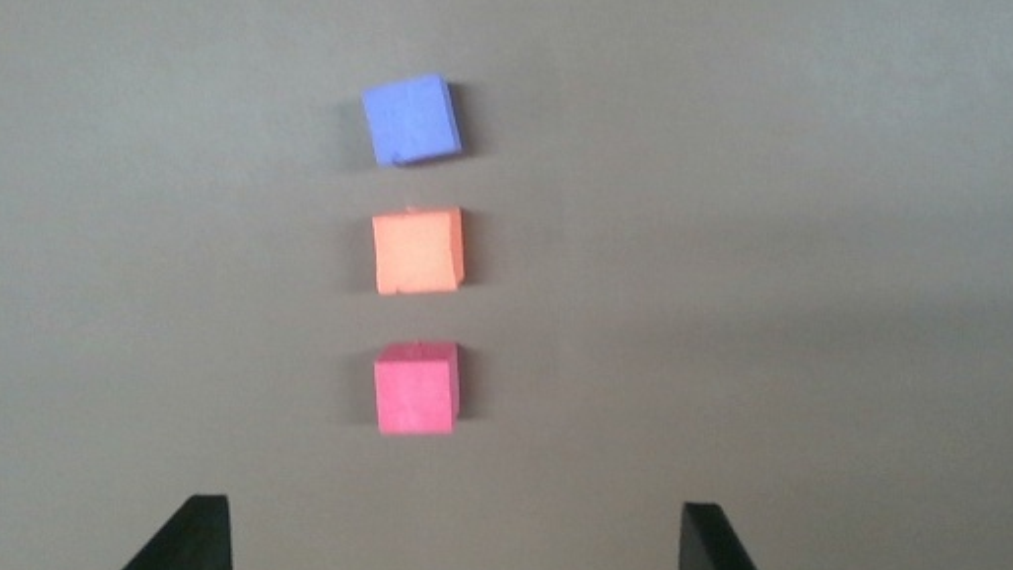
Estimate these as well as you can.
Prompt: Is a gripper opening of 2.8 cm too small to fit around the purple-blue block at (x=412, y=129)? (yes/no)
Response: yes

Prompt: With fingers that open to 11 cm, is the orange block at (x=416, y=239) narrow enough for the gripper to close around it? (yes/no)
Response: yes

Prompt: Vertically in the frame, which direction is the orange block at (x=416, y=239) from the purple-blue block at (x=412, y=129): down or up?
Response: down

